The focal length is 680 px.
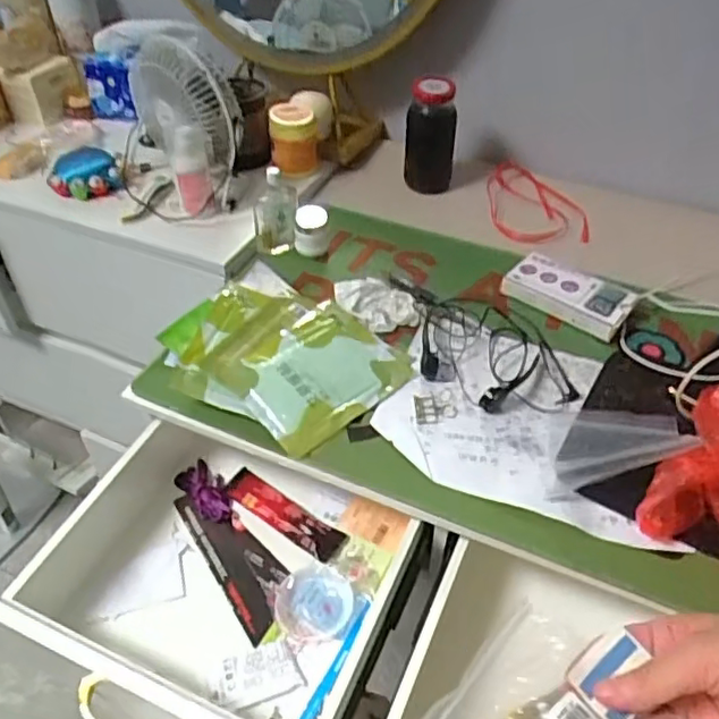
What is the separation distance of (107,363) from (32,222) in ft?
0.836

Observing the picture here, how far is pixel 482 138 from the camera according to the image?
0.978m

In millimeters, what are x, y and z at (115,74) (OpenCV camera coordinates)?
(-381, -444, 1054)

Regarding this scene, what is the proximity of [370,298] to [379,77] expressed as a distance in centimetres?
38.6

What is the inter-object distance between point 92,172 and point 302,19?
1.466ft

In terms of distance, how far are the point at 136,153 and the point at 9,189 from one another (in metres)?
0.197

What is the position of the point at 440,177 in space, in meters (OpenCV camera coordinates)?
(0.124, -0.279, 1.037)

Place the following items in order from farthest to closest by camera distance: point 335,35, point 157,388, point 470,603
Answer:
point 335,35 → point 157,388 → point 470,603

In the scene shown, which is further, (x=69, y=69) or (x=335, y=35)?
(x=335, y=35)

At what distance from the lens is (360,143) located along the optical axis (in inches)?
38.76

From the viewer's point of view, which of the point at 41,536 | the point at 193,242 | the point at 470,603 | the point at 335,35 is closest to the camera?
the point at 470,603

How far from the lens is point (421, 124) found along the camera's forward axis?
3.061 ft

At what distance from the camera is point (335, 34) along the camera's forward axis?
49.76 inches

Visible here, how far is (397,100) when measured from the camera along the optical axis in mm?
1033

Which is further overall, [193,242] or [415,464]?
[193,242]

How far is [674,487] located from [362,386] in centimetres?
29.4

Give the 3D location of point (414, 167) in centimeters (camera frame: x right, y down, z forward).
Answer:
(8.3, -29.2, 102.6)

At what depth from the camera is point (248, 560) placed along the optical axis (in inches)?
26.70

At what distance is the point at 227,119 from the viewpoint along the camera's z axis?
85.2 centimetres

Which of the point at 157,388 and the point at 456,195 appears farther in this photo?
the point at 456,195

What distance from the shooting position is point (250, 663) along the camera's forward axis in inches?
23.45

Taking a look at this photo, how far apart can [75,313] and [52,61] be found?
0.399 m

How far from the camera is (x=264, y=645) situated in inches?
24.03
